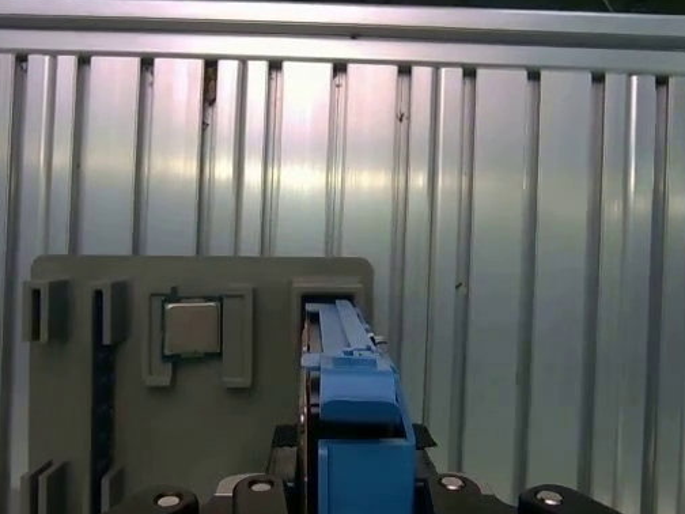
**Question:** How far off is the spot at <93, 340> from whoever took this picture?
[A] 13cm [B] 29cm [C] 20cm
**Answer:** B

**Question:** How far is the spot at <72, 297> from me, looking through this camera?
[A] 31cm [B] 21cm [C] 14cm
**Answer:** A

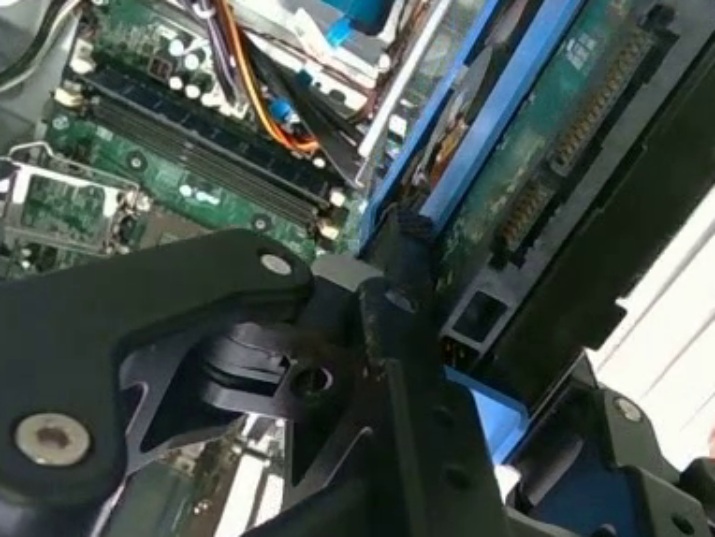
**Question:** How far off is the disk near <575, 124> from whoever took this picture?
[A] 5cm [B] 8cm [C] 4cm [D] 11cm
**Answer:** D

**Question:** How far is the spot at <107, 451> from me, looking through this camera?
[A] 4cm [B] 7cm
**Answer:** B

